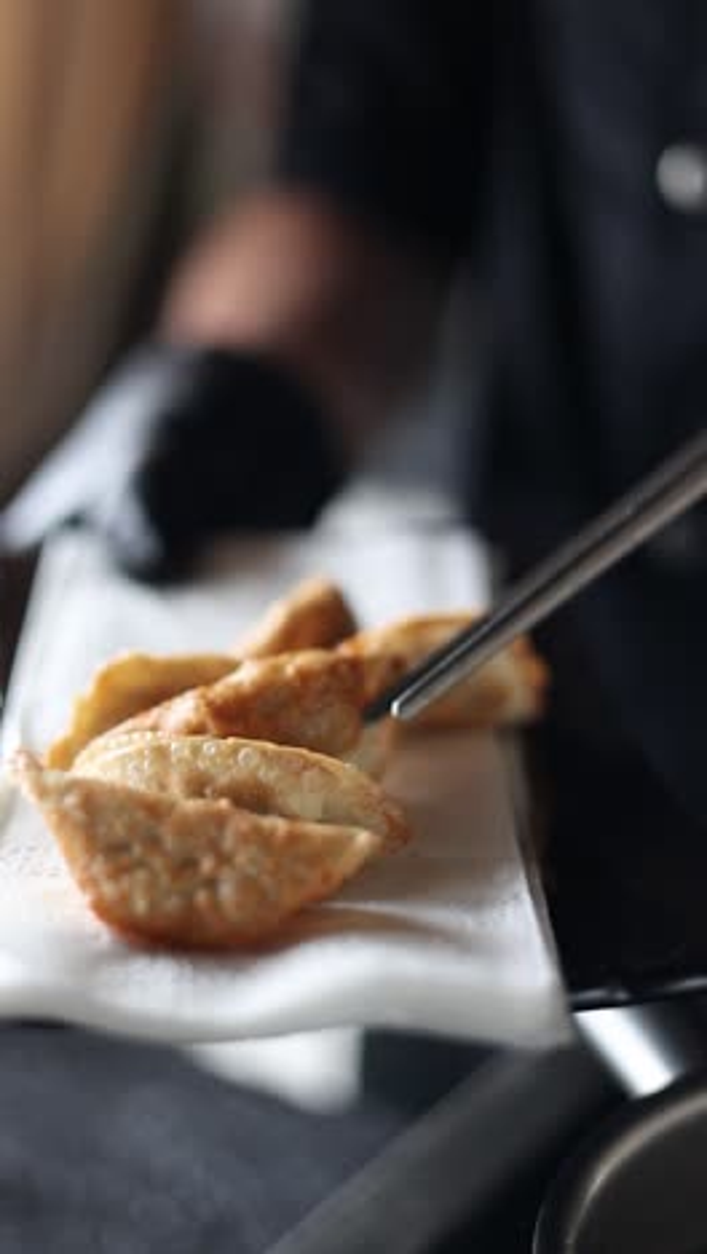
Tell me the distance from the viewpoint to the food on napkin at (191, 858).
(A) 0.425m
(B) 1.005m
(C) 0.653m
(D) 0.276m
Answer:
(C) 0.653m
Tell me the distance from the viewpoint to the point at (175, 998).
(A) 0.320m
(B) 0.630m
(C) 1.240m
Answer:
(B) 0.630m
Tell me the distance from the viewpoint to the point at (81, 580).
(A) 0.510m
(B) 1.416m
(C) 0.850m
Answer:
(C) 0.850m
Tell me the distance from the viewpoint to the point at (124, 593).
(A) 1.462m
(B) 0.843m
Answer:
(B) 0.843m
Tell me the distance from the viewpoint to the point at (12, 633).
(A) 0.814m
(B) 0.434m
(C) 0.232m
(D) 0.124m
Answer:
(A) 0.814m
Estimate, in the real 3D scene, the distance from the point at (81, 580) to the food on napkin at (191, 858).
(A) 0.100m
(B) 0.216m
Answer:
(B) 0.216m
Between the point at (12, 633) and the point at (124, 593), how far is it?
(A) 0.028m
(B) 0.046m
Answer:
(B) 0.046m
